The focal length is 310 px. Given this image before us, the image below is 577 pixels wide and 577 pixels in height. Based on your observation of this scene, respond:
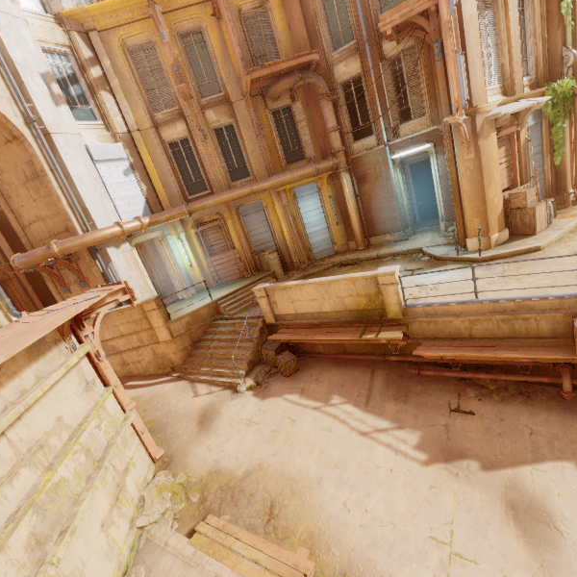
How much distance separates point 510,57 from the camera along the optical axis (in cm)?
1043

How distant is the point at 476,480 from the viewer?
21.7 feet

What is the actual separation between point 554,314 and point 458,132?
6.36 metres

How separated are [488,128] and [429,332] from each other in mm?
6842

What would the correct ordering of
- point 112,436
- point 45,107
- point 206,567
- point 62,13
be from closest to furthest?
point 206,567 → point 112,436 → point 45,107 → point 62,13

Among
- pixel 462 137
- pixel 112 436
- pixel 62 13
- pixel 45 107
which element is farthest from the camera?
pixel 62 13

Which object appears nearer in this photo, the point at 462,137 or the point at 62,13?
the point at 462,137

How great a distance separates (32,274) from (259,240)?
1690 centimetres

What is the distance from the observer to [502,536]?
5661 mm

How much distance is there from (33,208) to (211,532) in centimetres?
1301

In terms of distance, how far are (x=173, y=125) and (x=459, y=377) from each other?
50.8ft

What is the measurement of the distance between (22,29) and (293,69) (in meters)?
9.96

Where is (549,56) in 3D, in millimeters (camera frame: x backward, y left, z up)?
(-11365, -9694, 8612)

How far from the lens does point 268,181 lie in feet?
47.4

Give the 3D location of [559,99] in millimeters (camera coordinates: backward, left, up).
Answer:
(-11502, -10195, 7108)

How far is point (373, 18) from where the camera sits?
1259 centimetres

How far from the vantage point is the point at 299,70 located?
1356 centimetres

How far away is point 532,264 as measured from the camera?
8.88 metres

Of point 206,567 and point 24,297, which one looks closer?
point 206,567

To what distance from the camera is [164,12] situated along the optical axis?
13.2 m

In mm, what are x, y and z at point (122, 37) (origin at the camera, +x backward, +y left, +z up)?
(-13253, 6994, 10579)

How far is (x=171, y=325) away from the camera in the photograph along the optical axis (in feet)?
41.5

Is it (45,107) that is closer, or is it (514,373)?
(514,373)
